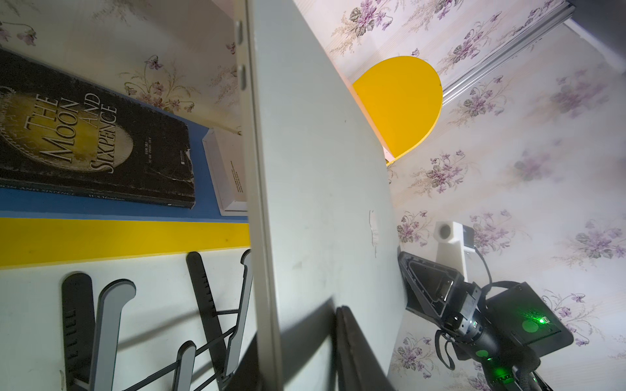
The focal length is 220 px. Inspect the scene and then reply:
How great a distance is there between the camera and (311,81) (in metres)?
0.104

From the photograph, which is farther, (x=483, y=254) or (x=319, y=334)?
(x=483, y=254)

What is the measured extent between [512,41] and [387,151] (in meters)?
0.635

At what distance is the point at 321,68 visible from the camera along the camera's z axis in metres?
0.120

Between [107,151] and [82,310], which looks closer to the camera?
[107,151]

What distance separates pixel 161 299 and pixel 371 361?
1.415ft

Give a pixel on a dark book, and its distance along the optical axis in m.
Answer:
(85, 135), 0.260 m

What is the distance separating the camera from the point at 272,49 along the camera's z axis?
0.251ft

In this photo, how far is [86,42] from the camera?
318mm

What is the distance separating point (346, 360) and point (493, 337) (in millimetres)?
338

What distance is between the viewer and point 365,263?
141 millimetres

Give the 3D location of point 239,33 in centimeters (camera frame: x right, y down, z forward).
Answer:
(-2.2, -4.7, 7.0)

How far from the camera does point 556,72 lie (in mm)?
624

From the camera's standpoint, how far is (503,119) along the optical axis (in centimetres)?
67.6

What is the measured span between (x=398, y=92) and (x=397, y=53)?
17.6 centimetres

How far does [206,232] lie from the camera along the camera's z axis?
1.613ft

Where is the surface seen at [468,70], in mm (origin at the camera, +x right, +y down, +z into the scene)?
(517, -371, 709)

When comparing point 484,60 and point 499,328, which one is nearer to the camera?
point 499,328
